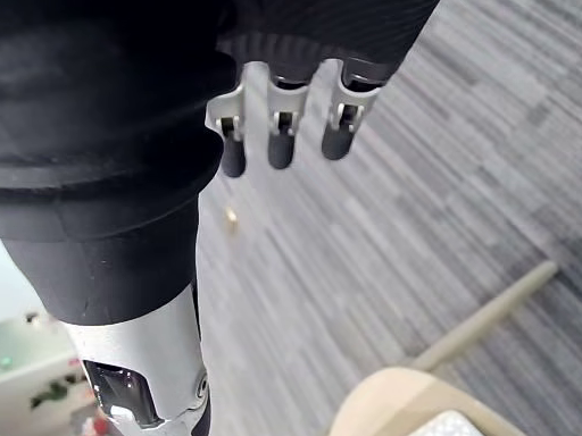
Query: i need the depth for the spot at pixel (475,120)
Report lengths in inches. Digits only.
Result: 27.9
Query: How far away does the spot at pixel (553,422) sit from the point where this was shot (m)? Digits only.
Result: 0.723
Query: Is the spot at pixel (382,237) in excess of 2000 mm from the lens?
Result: No
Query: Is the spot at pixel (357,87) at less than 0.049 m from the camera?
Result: No
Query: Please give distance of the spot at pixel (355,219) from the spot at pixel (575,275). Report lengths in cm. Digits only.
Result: 53.9
